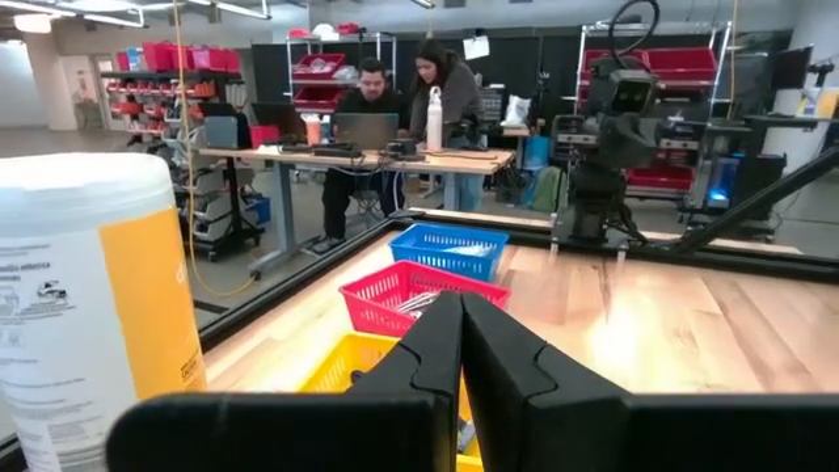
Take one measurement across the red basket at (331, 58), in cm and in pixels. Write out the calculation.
True span ≈ 49.1 cm
Opposite edges: (295, 66), (341, 66)
Span in pixels = 341 - 295 = 46 px
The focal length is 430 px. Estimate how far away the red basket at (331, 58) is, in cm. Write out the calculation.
Distance = focal length * true span / span in pixels = 430 * 49.1 / 46 = 459.0 cm
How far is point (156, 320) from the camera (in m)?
0.26
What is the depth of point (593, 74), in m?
0.60
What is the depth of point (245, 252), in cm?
312.4
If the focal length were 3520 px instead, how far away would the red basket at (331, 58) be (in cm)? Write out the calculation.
Distance = focal length * true span / span in pixels = 3520 * 49.1 / 46 = 3757.2 cm
